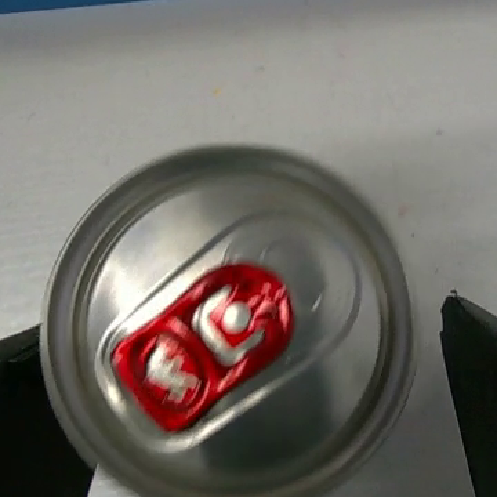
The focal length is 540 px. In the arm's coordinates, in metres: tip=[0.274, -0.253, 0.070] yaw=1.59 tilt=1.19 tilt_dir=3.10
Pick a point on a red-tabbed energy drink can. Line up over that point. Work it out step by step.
Red-tabbed energy drink can: at (228, 327)
Spot straight below the gripper: (285, 305)
Error right in the picture ≈ -0.014 m
Error up in the picture ≈ -0.017 m
Picture right, in the arm's axes = (cos(yaw), sin(yaw)) = (cos(1.59), sin(1.59)) = (-0.019, 1.000)
Picture up, in the arm's axes = (-sin(yaw), cos(yaw)) = (-1.000, -0.019)
Move = error right · picture right + error up · picture up = -0.014 · (-0.019, 1.000) + (-0.017) · (-1.000, -0.019) = (0.017, -0.014) m
Goal = tip + move = (0.274, -0.253) + (0.017, -0.014) = (0.291, -0.267) m
Distance to move = √(0.017² + (-0.014)²) = 0.022 m
Lined up before the move (within 0.02 m)? 0.022 ≥ 0.02, so no
